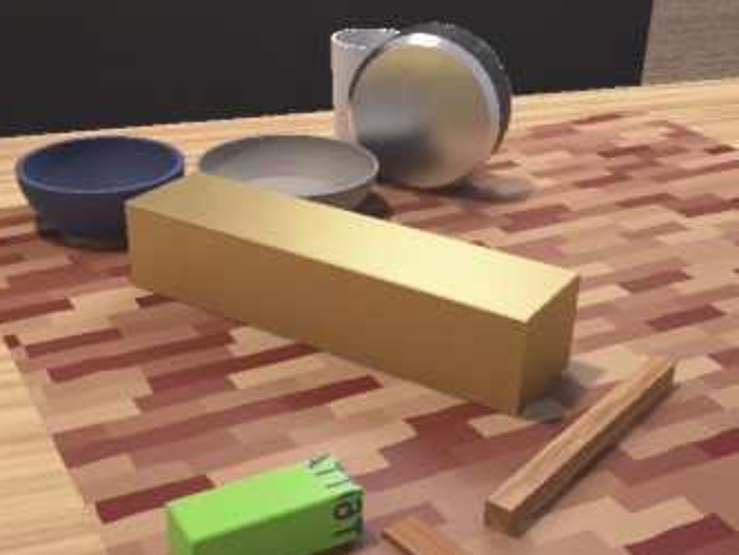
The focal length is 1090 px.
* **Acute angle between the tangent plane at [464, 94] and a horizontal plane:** 90 deg
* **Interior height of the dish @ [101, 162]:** 0.025 meters
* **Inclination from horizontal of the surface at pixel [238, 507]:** 0 deg
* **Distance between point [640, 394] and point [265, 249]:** 0.156 meters
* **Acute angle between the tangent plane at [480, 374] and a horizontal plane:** 90 deg
